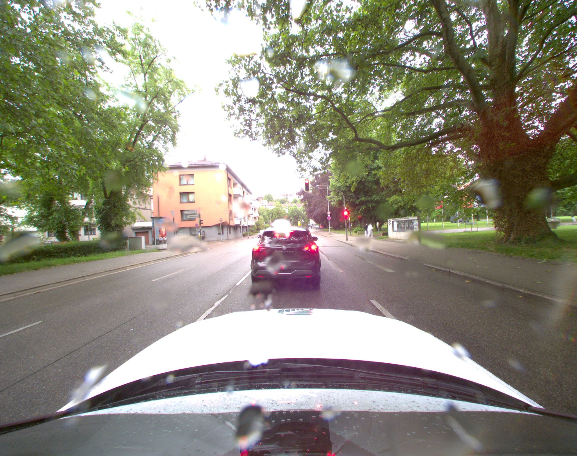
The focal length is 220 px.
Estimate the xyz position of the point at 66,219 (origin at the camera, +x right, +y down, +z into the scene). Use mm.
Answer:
(-18652, -582, 17785)

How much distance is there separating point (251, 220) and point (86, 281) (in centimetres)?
4729

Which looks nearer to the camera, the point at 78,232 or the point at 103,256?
the point at 103,256

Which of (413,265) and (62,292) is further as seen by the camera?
(413,265)

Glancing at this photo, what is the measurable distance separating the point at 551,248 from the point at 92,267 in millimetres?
18785

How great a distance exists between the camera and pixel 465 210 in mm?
20285

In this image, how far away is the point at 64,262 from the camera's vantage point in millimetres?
10938

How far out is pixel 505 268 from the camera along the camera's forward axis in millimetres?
6290

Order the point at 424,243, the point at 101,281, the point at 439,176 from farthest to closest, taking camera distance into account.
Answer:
the point at 439,176 → the point at 424,243 → the point at 101,281

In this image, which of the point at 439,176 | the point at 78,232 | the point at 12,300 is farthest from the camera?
the point at 78,232

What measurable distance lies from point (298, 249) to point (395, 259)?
22.9 feet

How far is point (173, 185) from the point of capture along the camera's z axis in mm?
33632

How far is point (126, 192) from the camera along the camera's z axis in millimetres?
16917

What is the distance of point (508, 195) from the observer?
29.9 feet

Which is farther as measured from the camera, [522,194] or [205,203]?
[205,203]

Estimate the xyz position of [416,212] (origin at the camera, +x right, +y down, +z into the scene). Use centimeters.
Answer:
(2093, -237, 3656)

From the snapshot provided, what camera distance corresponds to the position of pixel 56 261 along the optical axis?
11.2 metres

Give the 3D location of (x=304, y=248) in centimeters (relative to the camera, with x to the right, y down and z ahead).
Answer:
(29, 52, 528)

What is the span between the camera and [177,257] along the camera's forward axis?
14.2 meters

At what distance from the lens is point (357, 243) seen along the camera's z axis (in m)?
18.2

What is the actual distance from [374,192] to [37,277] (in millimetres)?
33895

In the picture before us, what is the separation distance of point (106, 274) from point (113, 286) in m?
3.34

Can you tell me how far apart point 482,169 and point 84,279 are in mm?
16303
